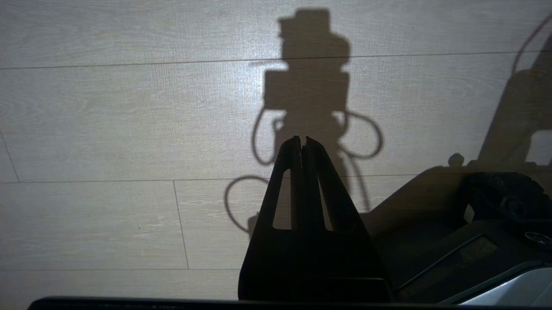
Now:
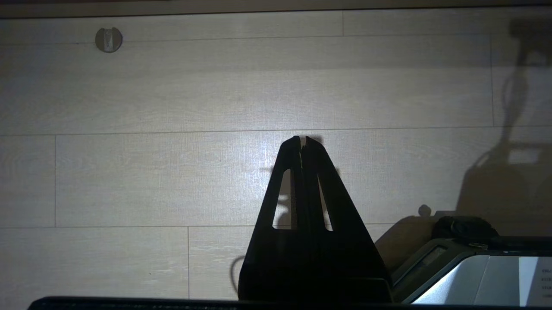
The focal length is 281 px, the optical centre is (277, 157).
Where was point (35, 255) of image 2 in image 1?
[8, 210]
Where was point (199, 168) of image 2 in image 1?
[177, 112]
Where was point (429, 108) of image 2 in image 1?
[493, 22]
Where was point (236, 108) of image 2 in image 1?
[218, 26]
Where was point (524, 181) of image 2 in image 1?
out of view
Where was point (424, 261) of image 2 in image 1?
[462, 253]
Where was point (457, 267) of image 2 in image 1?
[514, 279]
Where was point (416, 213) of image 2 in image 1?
[445, 163]
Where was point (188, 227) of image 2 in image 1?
[173, 181]
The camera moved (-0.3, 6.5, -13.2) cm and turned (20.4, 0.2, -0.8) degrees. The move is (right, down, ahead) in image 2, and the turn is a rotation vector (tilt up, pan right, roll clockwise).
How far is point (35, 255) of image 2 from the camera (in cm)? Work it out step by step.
Same point in image 1: (8, 210)
Lens distortion: small
With the camera's turn undone = (8, 210) rotated by (-20.4, -0.2, 0.8) degrees = (-35, 322)
Shift in x = -35 - 35 = -70 px
Pixels from centre = -35 - 277 = -312 px
Depth = (focal length · move right - pixels from centre · move ahead) / shift = (281 · (-0.3) - (-312) · (-13.2)) / (-70) = (-84.3 - 4118.4) / (-70) = -4202.7 / (-70) = 60.0 cm
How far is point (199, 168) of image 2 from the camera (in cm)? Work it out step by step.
Same point in image 1: (177, 112)
Lens distortion: small
With the camera's turn undone = (177, 112) rotated by (-20.4, -0.2, 0.8) degrees = (175, 212)
Shift in y = 212 - 168 = 44 px
Pixels from centre = 212 - 157 = 55 px
Depth = (focal length · move down - pixels from centre · move ahead) / shift = (281 · 6.5 - 55 · (-13.2)) / 44 = (1826.5 - (-726)) / 44 = 2552.5 / 44 = 58.0 cm
